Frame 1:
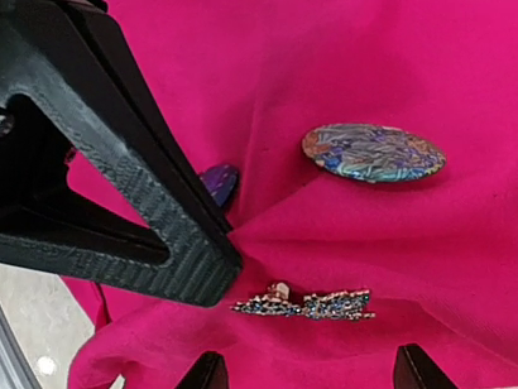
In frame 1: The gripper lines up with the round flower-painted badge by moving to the right.
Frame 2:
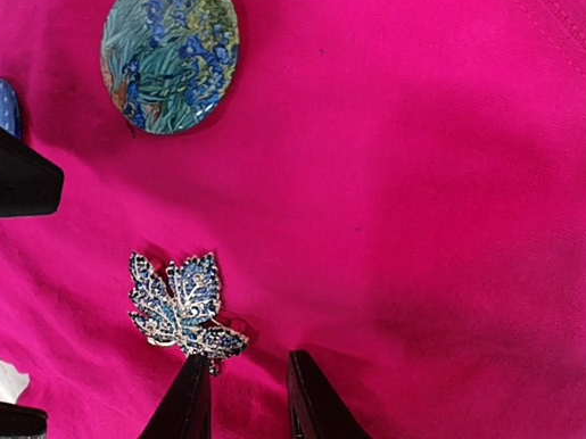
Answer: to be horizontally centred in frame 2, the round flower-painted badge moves right.
